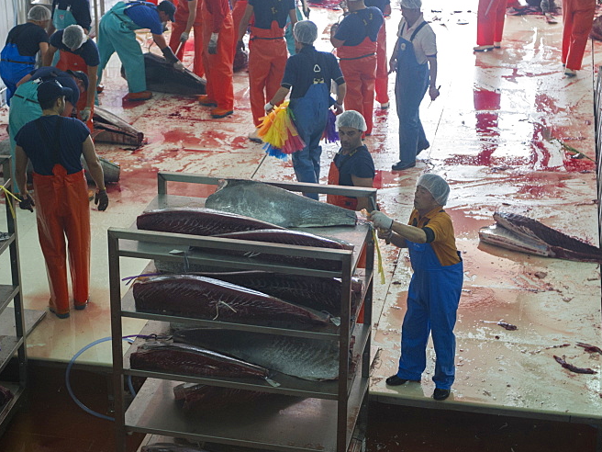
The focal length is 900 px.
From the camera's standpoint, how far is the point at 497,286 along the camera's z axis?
291 inches

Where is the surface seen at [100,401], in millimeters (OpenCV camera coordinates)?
(-1388, 1217, 6173)

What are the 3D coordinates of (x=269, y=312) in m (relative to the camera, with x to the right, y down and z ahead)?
(-0.16, 0.44, 4.53)

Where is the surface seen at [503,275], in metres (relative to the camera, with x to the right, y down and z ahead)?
(1.68, 0.41, 7.58)

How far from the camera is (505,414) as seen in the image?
5.86 m

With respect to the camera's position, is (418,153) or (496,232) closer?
(496,232)

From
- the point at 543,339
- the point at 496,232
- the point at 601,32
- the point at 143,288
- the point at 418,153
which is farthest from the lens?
the point at 601,32

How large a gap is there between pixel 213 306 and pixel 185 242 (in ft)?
1.19

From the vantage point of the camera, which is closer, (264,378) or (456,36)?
(264,378)

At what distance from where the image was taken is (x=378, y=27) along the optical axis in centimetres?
961

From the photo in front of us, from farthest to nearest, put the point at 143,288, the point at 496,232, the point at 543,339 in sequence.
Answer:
the point at 496,232, the point at 543,339, the point at 143,288

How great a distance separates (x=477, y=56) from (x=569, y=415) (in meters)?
9.15

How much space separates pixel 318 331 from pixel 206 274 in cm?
72

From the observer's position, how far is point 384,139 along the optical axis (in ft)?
35.3

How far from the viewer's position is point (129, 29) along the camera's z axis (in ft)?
37.2

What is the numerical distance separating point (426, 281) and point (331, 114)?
3.45 metres

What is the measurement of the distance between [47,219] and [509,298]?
3.63 meters

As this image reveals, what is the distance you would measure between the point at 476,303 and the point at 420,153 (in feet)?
11.7

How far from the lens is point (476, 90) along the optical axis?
12.5 m

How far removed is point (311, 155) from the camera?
340 inches

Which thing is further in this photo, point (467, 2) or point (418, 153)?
point (467, 2)

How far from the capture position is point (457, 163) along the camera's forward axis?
33.0 feet

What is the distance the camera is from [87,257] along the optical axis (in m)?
6.74
